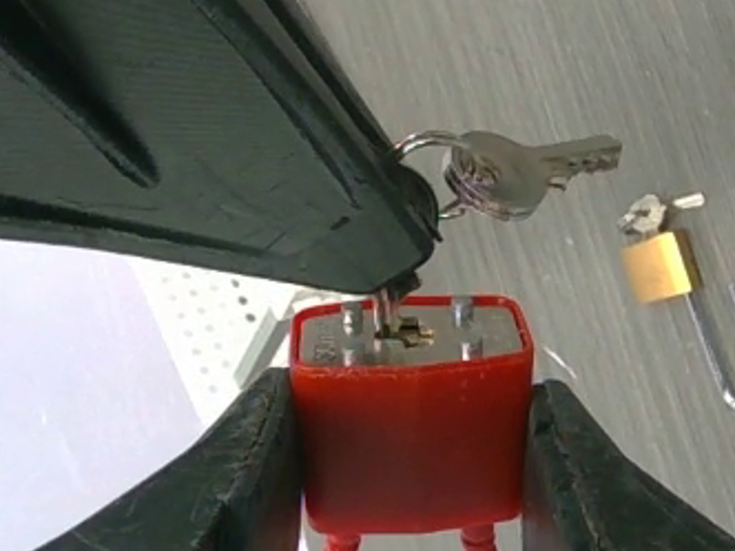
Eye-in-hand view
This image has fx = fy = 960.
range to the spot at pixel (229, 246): 125 millimeters
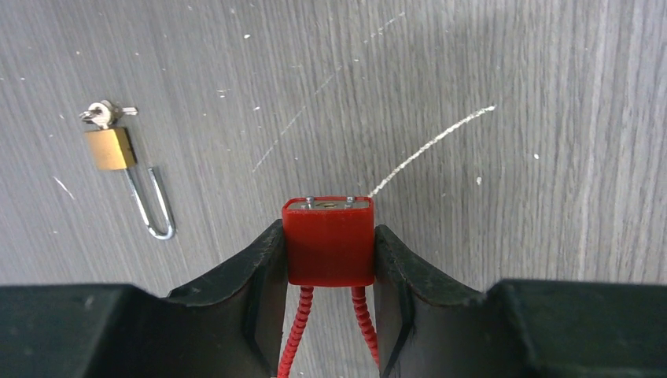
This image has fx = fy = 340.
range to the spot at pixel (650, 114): 116 millimeters
